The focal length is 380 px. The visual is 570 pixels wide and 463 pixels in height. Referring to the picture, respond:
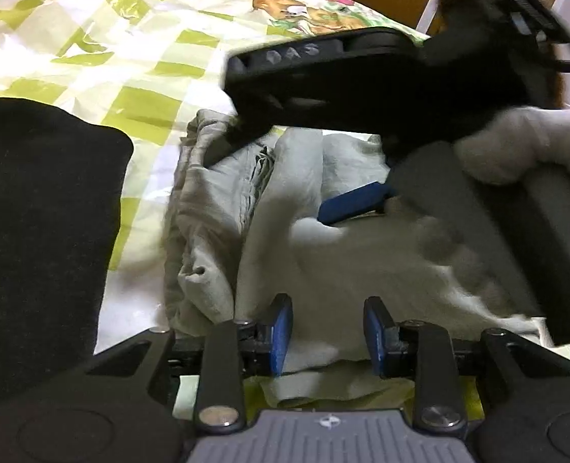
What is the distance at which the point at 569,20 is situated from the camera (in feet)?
6.649

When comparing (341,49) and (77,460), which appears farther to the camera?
(341,49)

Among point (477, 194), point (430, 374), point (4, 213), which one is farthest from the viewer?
point (4, 213)

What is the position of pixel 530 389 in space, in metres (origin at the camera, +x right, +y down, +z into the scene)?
(0.048, 0.032, 0.059)

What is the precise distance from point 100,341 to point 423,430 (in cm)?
15.2

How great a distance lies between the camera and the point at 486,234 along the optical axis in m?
0.119

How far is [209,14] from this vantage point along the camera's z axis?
473 mm

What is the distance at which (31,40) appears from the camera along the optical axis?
0.918ft

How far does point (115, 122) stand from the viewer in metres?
0.256

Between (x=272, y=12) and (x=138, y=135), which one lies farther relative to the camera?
(x=272, y=12)

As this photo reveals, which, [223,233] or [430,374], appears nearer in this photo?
[430,374]

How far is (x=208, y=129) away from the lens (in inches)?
9.23

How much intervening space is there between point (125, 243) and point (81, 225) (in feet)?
0.104

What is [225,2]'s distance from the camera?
0.646 meters

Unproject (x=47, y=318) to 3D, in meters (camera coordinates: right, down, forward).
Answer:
(-0.102, 0.038, 0.134)

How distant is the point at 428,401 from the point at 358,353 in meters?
0.083

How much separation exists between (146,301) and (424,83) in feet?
0.538

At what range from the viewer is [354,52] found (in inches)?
5.22

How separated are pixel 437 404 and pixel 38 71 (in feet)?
1.247

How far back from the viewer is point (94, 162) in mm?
202

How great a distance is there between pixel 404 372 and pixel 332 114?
0.116m

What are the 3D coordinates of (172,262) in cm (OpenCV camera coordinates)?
(-6.1, 1.7, 19.6)

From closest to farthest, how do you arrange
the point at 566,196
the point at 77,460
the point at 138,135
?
the point at 77,460 < the point at 566,196 < the point at 138,135
